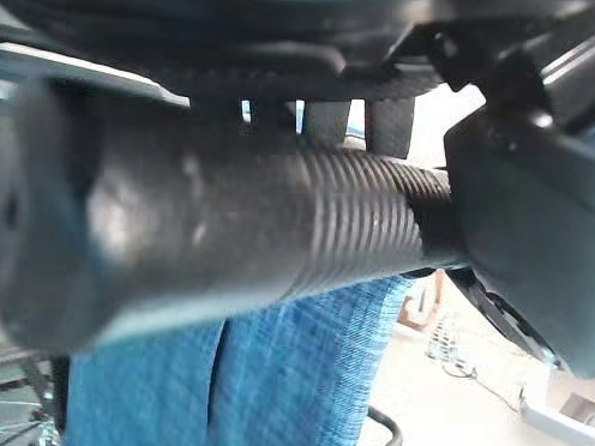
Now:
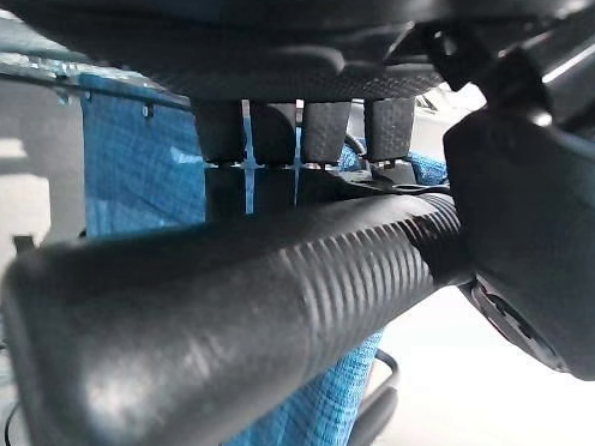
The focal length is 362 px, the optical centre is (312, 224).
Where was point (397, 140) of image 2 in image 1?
on the gripper
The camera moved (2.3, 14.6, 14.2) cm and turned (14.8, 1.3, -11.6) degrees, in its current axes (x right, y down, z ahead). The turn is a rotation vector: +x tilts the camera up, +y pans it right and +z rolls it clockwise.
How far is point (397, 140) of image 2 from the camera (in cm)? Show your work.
In image 1: it moves with the camera, so can't triangulate
Depth ≈ 13.0 cm
